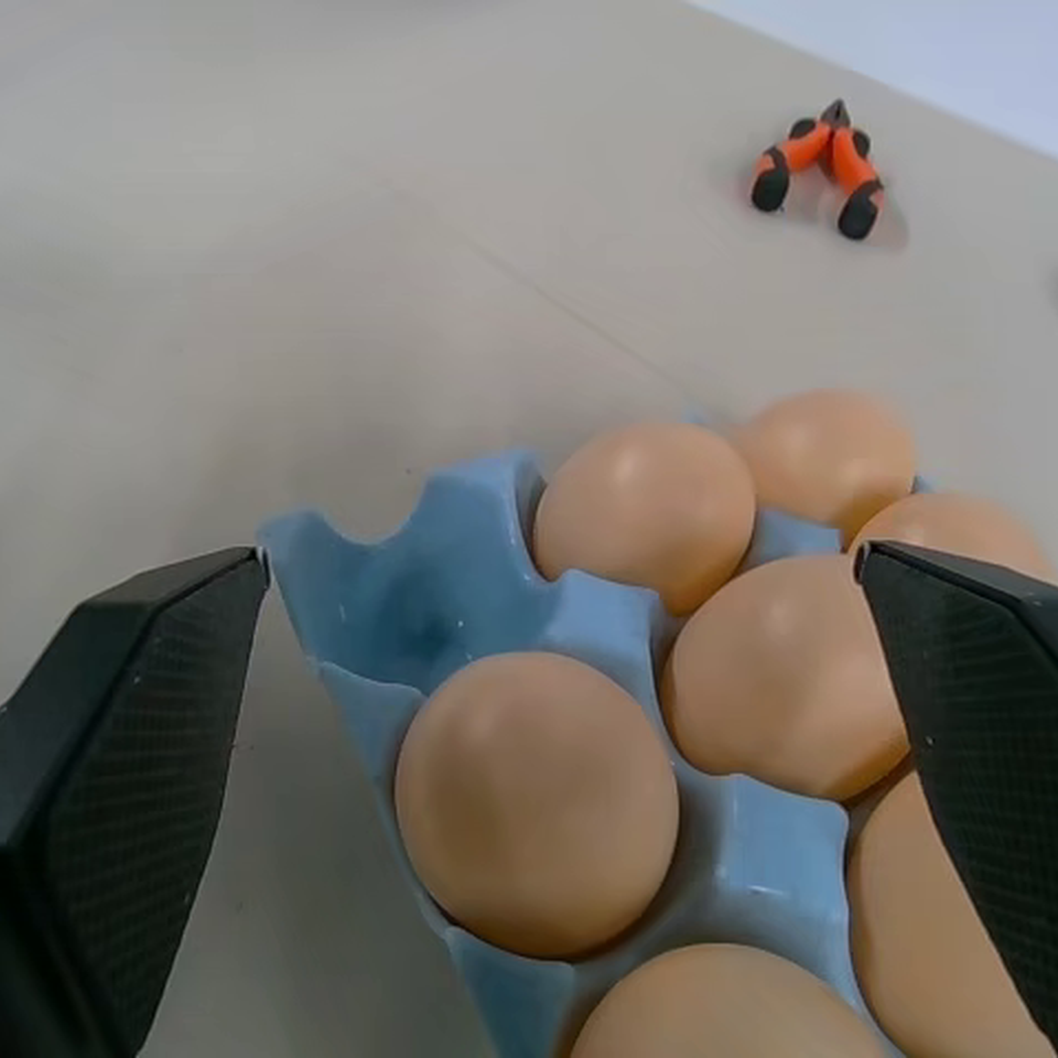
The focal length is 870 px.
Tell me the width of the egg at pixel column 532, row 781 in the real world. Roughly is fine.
4 cm
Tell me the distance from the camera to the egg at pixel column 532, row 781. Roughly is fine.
12 cm
